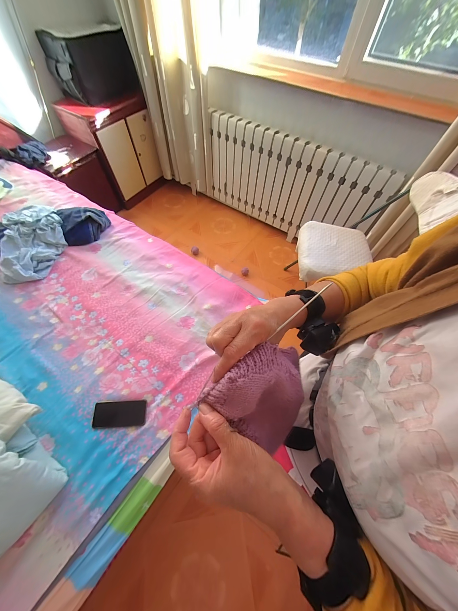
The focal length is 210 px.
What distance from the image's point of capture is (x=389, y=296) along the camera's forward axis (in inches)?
9.84

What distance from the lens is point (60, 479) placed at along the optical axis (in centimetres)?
53.3

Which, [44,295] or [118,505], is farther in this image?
[44,295]

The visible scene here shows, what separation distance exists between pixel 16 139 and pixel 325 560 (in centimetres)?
252.1

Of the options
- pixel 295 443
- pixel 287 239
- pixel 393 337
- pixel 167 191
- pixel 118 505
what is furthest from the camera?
pixel 167 191

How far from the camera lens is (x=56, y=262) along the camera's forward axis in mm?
986

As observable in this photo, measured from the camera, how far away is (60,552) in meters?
0.507

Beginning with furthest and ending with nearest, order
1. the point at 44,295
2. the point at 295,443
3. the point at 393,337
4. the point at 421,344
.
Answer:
the point at 44,295 → the point at 295,443 → the point at 393,337 → the point at 421,344

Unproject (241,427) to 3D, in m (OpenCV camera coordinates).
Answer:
(0.014, 0.141, 0.235)

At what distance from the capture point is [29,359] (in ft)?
2.433

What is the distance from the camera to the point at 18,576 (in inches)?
18.86

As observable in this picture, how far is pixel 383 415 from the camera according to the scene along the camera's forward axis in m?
0.186

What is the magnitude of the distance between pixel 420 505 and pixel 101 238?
1.306m

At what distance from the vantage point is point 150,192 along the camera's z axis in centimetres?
209.3

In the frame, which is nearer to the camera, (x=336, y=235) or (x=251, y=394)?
(x=251, y=394)

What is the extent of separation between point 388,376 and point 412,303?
2.94 inches

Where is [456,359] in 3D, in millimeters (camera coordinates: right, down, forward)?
(168, 41, 154)

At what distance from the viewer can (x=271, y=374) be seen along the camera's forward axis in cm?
23.0

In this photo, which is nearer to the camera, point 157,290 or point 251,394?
point 251,394

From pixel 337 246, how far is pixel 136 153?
6.305ft

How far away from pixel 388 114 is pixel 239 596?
2.331 meters

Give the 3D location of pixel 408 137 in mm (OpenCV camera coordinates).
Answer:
(962, -894, 1153)

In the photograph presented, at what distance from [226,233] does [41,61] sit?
1.748 metres
